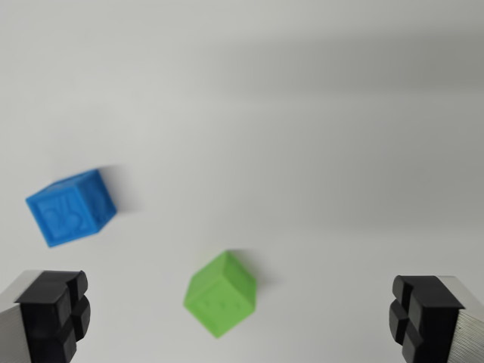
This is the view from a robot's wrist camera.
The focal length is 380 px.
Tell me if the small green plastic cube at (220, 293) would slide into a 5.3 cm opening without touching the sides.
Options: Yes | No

No

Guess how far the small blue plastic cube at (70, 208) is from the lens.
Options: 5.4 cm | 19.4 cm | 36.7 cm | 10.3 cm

36.7 cm

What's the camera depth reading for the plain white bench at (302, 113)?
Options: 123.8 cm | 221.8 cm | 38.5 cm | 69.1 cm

38.5 cm

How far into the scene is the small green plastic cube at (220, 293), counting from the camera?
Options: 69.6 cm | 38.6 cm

38.6 cm

